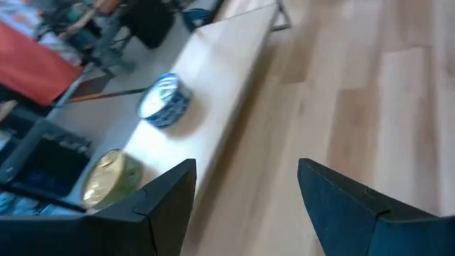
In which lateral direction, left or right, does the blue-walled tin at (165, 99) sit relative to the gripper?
Left, judging by the image.
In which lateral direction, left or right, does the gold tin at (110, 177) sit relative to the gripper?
Left, judging by the image.
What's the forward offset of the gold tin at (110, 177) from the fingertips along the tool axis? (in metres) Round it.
About 0.17 m.
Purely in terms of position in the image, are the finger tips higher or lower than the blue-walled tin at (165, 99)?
The finger tips are lower in the image.
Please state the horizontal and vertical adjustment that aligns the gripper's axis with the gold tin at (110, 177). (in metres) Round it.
Move 0.17 m to the left and 0.11 m down.
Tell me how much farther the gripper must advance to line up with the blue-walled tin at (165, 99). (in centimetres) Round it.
About 23 cm, forward only.
